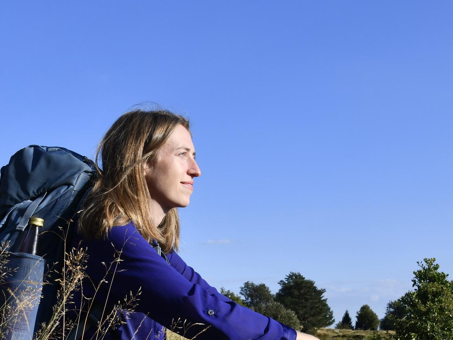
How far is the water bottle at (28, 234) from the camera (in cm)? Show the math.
Endpoints: (34, 216), (25, 253)
Physical span ≈ 14.6 cm
Span in the image = √((34 − 25)² + (253 − 216)²) = 38 px
Focal length ≈ 580 px
Depth = focal length × physical span ÷ span in the image = 580 × 14.6 ÷ 38 = 222.8 cm
